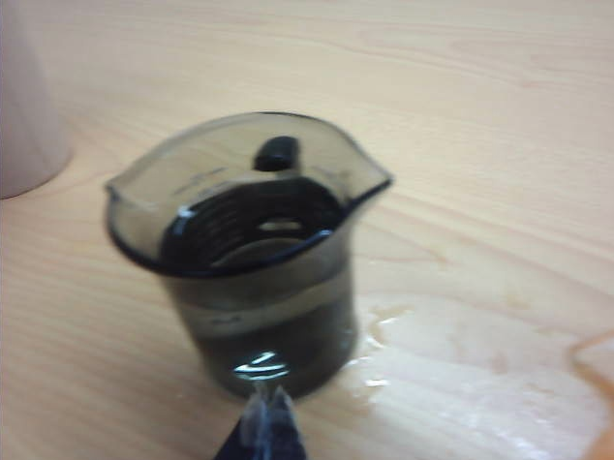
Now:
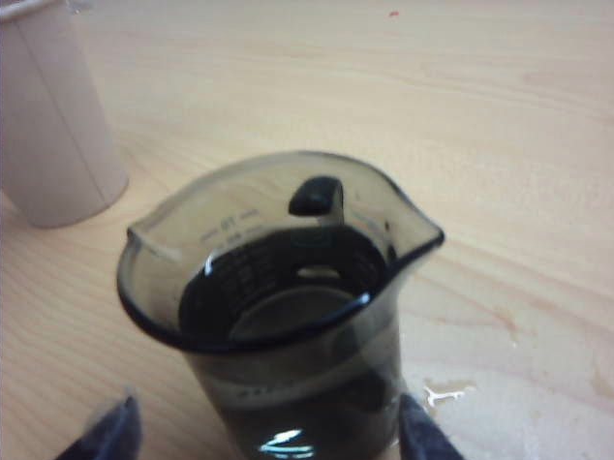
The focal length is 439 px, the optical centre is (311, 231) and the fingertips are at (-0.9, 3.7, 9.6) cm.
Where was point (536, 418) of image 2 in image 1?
[462, 329]
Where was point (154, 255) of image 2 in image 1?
[132, 207]
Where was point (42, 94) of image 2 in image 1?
out of view
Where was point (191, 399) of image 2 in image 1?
[163, 343]
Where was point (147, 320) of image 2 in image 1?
[137, 256]
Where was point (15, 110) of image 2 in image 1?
out of view
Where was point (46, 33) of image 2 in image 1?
out of view
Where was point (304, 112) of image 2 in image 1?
[250, 78]
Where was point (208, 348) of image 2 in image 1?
[193, 273]
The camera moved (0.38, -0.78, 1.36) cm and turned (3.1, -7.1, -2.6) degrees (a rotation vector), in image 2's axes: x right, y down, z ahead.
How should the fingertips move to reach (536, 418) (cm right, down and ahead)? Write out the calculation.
Match in image 1: (462, 329)
Lens distortion: small
With the camera's turn undone = (462, 329) rotated by (-3.1, 7.1, 2.6) degrees = (523, 369)
Parallax in y = 369 − 418 = -49 px
Pixels from centre = 369 − 231 = 138 px
Depth = (focal length × move down − pixels from centre × move ahead) / parallax = (439 × (-0.78) − 138 × 1.36) / (-49) = (-342.42 − 187.68) / (-49) = -530.1 / (-49) = 10.8 cm
Right of the camera = (x − centre x) × depth / focal length = (536 − 311) × 10.8 / 439 = 5.5 cm
Down from the camera = (y − centre y) × depth / focal length = (418 − 231) × 10.8 / 439 = 4.6 cm
Offset = (right, down, depth) − fingertips = (5.5, 4.6, 10.8) − (-0.9, 3.7, 9.6) = (6.4, 0.9, 1.2) cm
If I closed now, would that point be between the fingertips? no
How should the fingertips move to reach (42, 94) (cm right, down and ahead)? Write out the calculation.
Match in image 1: out of view, so can't triangulate
Depth by eye ≈ 18.0 cm
Right of the camera = (x − centre x) × depth / focal length = (42 − 311) × 18.0 / 439 = -11.0 cm
Down from the camera = (y − centre y) × depth / focal length = (94 − 231) × 18.0 / 439 = -5.6 cm
Offset = (right, down, depth) − fingertips = (-11.0, -5.6, 18.0) − (-0.9, 3.7, 9.6) = (-10.1, -9.3, 8.4) cm
If I closed now, would that point be between the fingertips? no
